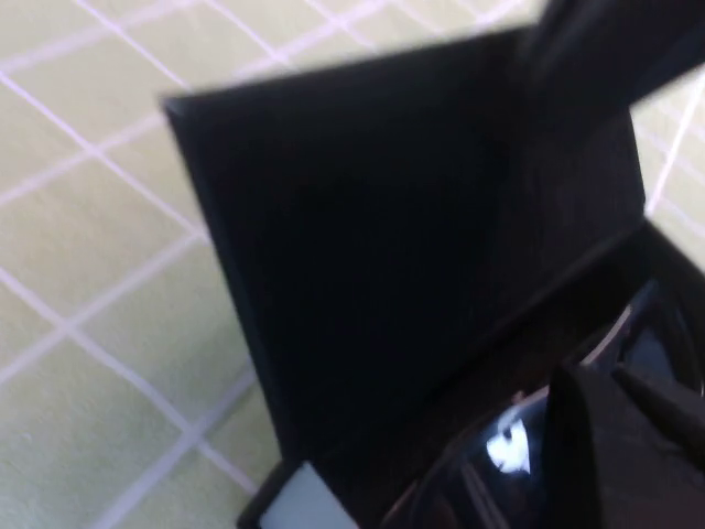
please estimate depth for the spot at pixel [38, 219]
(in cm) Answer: About 17.4 centimetres.
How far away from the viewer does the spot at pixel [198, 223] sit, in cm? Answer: Its depth is about 19.4 centimetres.
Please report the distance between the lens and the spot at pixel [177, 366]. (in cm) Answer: I'd say 16.3 centimetres.
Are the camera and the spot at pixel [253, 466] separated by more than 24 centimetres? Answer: no
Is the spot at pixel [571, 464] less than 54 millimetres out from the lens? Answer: no
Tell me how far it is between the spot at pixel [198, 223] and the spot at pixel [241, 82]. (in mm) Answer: Approximately 73 millimetres.
